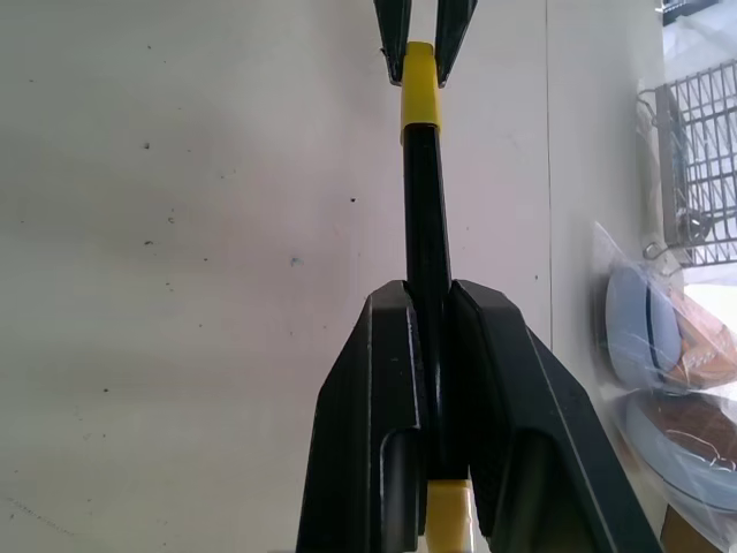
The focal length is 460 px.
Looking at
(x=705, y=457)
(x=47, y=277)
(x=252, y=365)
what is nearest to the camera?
(x=47, y=277)

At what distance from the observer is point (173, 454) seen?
129 millimetres

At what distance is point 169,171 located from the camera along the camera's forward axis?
0.464 ft

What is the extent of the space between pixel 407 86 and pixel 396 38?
0.051ft

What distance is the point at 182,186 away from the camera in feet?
0.472

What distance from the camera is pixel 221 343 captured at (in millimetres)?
145

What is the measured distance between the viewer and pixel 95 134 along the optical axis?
0.128 m

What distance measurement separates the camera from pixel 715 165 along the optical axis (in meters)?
0.483

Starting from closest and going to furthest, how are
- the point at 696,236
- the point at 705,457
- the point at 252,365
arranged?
1. the point at 252,365
2. the point at 705,457
3. the point at 696,236

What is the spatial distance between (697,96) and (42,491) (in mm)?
660

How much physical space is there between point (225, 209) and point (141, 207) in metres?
0.027

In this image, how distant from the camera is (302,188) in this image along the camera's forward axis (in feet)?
0.580

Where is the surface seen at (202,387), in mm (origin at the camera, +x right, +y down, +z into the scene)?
(-49, 34, 138)

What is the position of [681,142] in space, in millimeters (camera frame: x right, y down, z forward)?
(361, -151, 509)

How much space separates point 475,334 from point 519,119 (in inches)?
10.93

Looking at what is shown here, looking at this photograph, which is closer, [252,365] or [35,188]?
[35,188]

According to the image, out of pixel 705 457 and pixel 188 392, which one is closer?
pixel 188 392

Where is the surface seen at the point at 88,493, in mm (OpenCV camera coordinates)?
(-70, 55, 114)

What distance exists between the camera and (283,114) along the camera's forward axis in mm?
176

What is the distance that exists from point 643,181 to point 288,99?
46.3 centimetres

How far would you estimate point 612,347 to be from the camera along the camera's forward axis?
0.333m

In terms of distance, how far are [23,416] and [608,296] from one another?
349 mm

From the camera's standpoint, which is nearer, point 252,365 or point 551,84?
point 252,365
